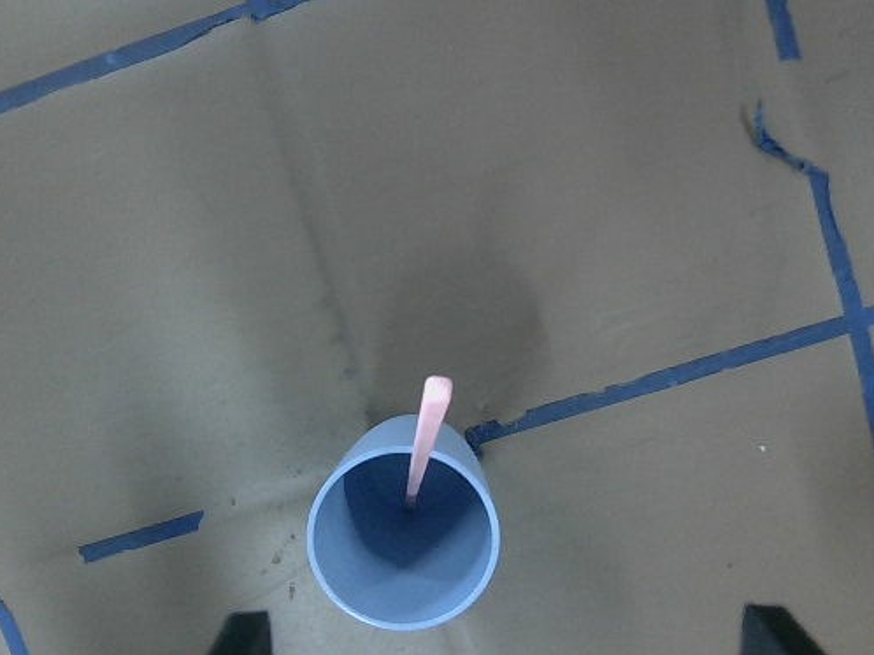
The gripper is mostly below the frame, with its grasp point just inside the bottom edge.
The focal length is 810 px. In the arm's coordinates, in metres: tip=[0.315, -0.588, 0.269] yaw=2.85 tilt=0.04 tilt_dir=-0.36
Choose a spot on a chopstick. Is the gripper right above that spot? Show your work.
Chopstick: pixel (429, 425)
Spot straight below the gripper: (489, 401)
Offset right in the picture ≈ -0.025 m
Offset up in the picture ≈ 0.008 m (measured parallel to the ground, though from here the point appears below the landing spot)
Picture right, in the arm's axes = (cos(yaw), sin(yaw)) = (cos(2.85), sin(2.85)) = (-0.958, 0.287)
Picture up, in the arm's axes = (-sin(yaw), cos(yaw)) = (-0.287, -0.958)
Move = offset right × picture right + offset up × picture up = -0.025 × (-0.958, 0.287) + 0.008 × (-0.287, -0.958) = (0.022, -0.015) m
New position = tip + move = (0.315, -0.588) + (0.022, -0.015) = (0.337, -0.603) m
Length of the move = √(0.022² + (-0.015)²) = 0.027 m
Lined up (within 0.02 m)? 0.027 ≥ 0.02, so no
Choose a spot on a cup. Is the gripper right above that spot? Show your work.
Cup: pixel (401, 543)
Spot straight below the gripper: (489, 401)
Offset right in the picture ≈ -0.044 m
Offset up in the picture ≈ -0.064 m
Picture right, in the arm's axes = (cos(yaw), sin(yaw)) = (cos(2.85), sin(2.85)) = (-0.958, 0.287)
Picture up, in the arm's axes = (-sin(yaw), cos(yaw)) = (-0.287, -0.958)
Move = offset right × picture right + offset up × picture up = -0.044 × (-0.958, 0.287) + (-0.064) × (-0.287, -0.958) = (0.061, 0.049) m
New position = tip + move = (0.315, -0.588) + (0.061, 0.049) = (0.376, -0.539) m
Length of the move = √(0.061² + 0.049²) = 0.078 m
Lined up (within 0.02 m)? 0.078 ≥ 0.02, so no
